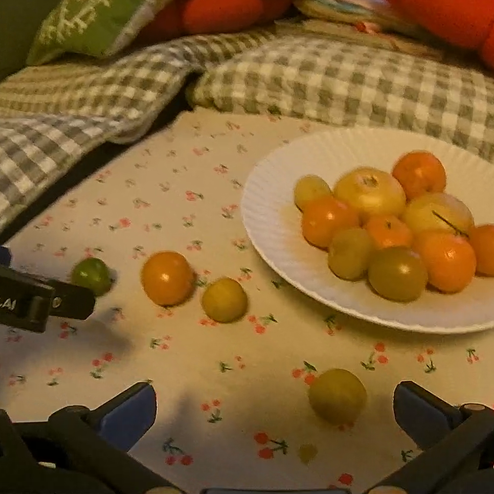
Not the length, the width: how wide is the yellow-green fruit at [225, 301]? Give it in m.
0.026 m, roughly.
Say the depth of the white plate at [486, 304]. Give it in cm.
18.4 cm or so.
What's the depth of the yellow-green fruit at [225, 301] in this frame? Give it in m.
That's 0.214 m.
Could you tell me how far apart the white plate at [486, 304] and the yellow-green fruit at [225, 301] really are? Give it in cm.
My estimate is 14.6 cm.
